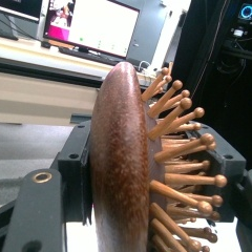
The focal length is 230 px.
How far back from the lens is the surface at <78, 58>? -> About 140.4cm.
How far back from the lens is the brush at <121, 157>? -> About 6.6cm.
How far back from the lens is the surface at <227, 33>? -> About 125.1cm.
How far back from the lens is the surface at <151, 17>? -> About 465.6cm.
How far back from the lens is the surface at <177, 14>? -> About 479.6cm.
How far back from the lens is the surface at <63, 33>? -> About 149.0cm.
